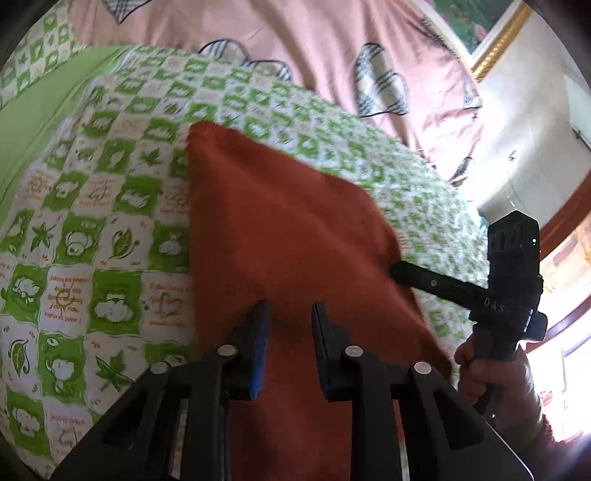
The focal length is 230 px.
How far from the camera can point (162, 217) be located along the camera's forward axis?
164 millimetres

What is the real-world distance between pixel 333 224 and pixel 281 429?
0.575ft

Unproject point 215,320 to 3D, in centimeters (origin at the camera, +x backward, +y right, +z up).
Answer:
(-11.9, -4.2, -4.0)

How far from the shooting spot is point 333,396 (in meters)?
0.065

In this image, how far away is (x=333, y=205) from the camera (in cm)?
22.8

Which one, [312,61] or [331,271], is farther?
[312,61]

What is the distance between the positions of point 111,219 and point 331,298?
0.183 m

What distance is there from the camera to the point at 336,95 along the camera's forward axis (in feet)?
1.387

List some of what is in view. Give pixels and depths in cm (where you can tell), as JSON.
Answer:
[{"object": "rust-orange folded cloth", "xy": [280, 236], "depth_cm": 16.6}, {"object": "green-and-white checked bedspread", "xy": [92, 207]}]

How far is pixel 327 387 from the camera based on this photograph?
0.215 ft

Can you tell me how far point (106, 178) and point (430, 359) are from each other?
360 mm

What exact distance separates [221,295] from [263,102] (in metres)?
0.319

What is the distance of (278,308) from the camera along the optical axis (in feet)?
0.456

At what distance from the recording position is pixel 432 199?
47.6cm

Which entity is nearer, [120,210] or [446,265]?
[120,210]

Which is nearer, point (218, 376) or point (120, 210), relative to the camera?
point (218, 376)

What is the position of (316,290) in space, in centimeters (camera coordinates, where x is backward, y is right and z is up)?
(-15.9, 1.8, -2.9)

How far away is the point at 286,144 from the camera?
0.293m
